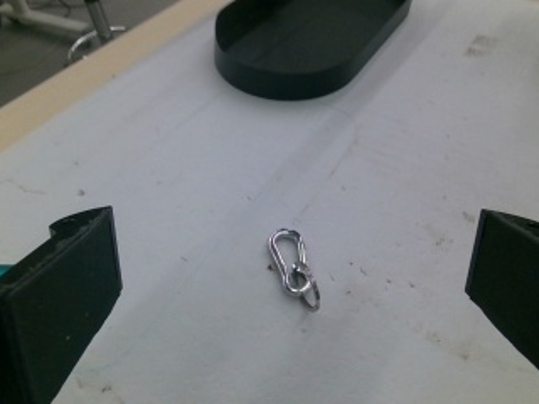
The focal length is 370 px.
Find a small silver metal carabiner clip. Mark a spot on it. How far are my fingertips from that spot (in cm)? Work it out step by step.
Where the fingertips would meet: at (289, 222), depth ≈ 11.2 cm
Small silver metal carabiner clip: at (298, 283), depth ≈ 22.6 cm
Ahead = object depth - fingertip depth = 22.6 - 11.2 = 11.4 cm
Right of the fingertips ≈ 1.7 cm
Down from the fingertips ≈ 4.5 cm
Distance = √(ahead² + right² + down²) = √(11.4² + 1.7² + 4.5²) = 12.4 cm
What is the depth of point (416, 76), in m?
0.359
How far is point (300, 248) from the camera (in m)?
0.240
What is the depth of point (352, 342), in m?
0.204
